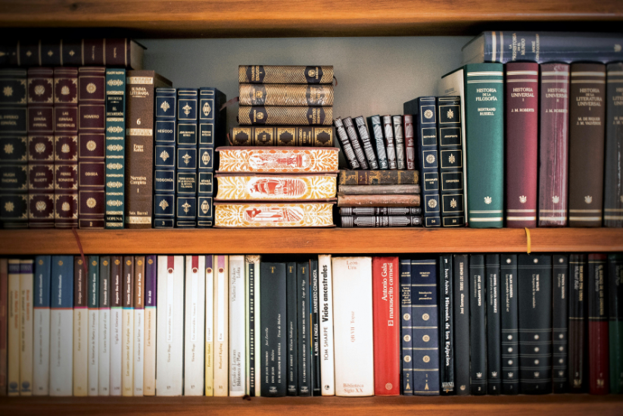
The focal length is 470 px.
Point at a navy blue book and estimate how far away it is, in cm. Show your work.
Position in the image: (164, 159)
Endpoints: (163, 227), (166, 88)
Span in pixels = √((166 − 163)² + (227 − 88)²) = 139 px
Real span ≈ 20.7 cm
Depth = focal length × real span ÷ span in pixels = 470 × 20.7 ÷ 139 = 70.0 cm
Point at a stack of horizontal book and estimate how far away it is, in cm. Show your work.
Position in the image: (379, 198)
Endpoints: (337, 197), (419, 199)
Span in pixels = √((419 − 337)² + (199 − 197)²) = 82 px
Real span ≈ 12.2 cm
Depth = focal length × real span ÷ span in pixels = 470 × 12.2 ÷ 82 = 69.9 cm
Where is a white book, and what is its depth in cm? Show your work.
Position in the image: (327, 326)
Endpoints: (324, 254), (328, 394)
Span in pixels = √((328 − 324)² + (394 − 254)²) = 140 px
Real span ≈ 20.5 cm
Depth = focal length × real span ÷ span in pixels = 470 × 20.5 ÷ 140 = 68.8 cm
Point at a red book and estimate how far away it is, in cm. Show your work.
Position in the image: (521, 144)
Endpoints: (520, 227), (523, 62)
Span in pixels = √((523 − 520)² + (227 − 62)²) = 165 px
Real span ≈ 23.7 cm
Depth = focal length × real span ÷ span in pixels = 470 × 23.7 ÷ 165 = 67.5 cm
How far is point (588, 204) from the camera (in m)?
0.684
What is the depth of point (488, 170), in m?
0.686
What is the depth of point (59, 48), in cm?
69.3
